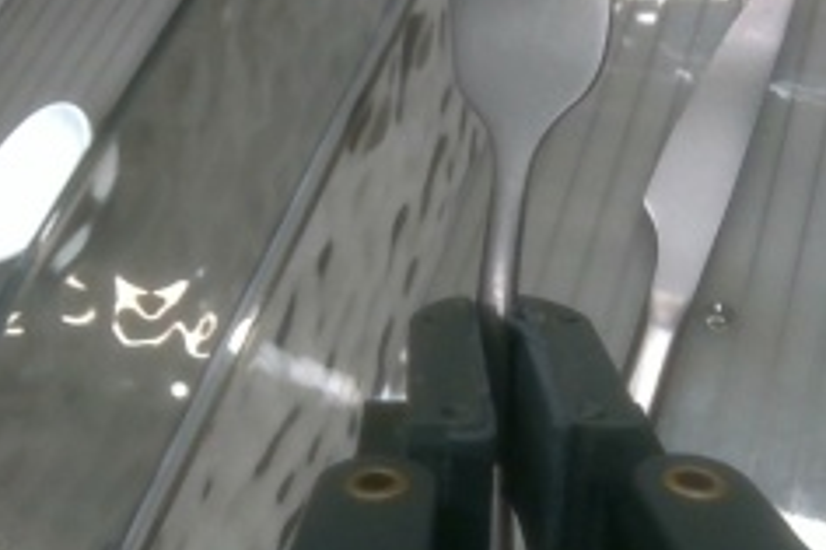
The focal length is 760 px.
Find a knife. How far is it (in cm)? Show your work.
Pixel: (715, 134)
Endpoints: (659, 165), (732, 191)
Span in the image = √((732 - 659)² + (191 - 165)²) = 77 px
Actual span ≈ 2.0 cm
Depth = focal length × actual span / span in the image = 760 × 2.0 / 77 = 19.7 cm
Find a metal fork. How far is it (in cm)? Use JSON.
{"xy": [526, 47], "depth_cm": 9.3}
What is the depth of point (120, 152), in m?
0.154
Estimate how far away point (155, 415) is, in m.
0.192
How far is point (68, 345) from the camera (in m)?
0.155
